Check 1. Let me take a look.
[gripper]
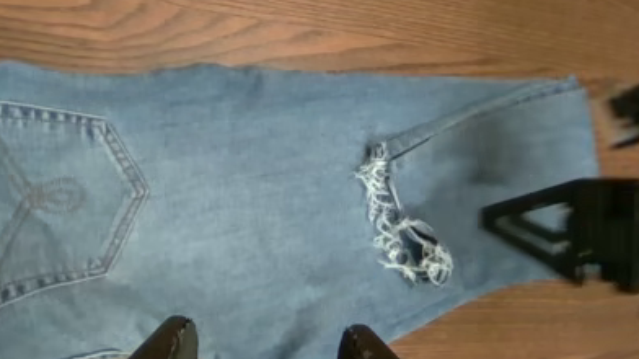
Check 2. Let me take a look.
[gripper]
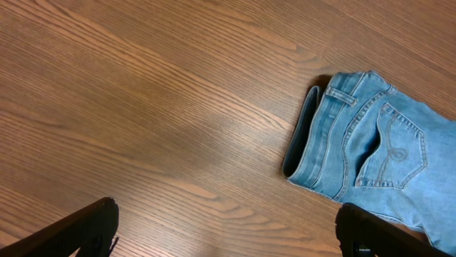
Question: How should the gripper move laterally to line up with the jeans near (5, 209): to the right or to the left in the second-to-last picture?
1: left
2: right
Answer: 1

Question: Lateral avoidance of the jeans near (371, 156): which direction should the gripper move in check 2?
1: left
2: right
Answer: 1

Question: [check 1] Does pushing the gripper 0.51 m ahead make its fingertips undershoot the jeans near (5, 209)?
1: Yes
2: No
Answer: 2

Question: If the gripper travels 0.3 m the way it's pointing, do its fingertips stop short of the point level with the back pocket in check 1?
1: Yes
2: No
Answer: 2

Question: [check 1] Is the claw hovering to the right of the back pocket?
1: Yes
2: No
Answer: 1

